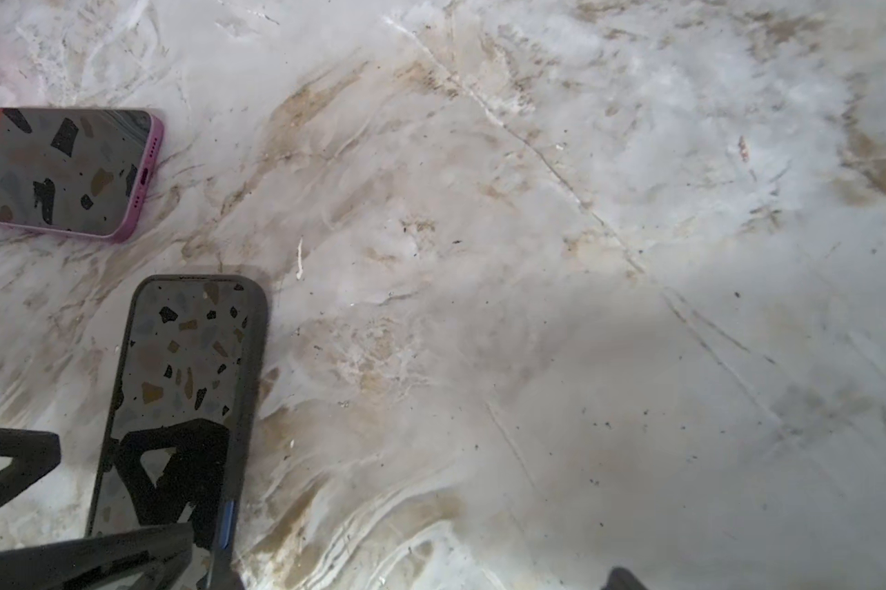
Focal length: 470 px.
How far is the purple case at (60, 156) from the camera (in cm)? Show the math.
Actual size ~ 7.5 cm
Endpoints: (50, 233), (67, 108)
Size in pixels = sqrt((67 - 50)**2 + (233 - 108)**2) = 126 px
Distance from the camera = focal length * actual size / size in pixels = 470 * 7.5 / 126 = 28.0 cm
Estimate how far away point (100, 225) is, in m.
0.248
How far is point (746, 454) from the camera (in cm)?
14.4
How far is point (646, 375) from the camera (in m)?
0.157
